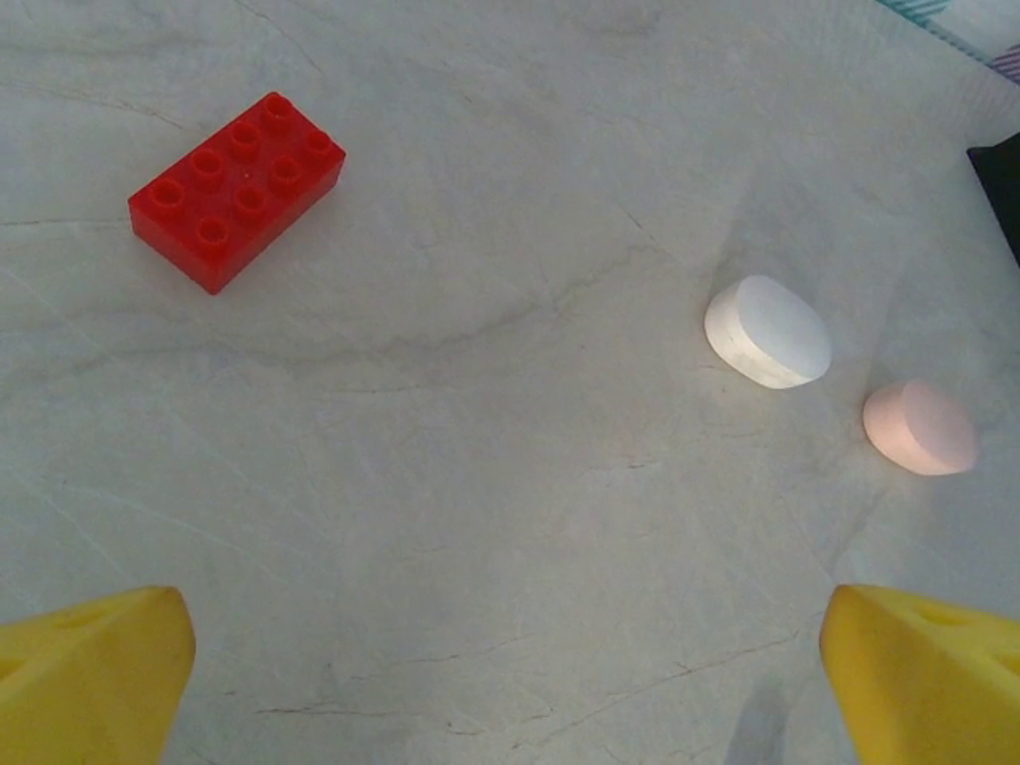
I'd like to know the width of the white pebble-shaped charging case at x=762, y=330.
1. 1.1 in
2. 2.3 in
2
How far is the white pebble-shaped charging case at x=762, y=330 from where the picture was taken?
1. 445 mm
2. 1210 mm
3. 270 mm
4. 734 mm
3
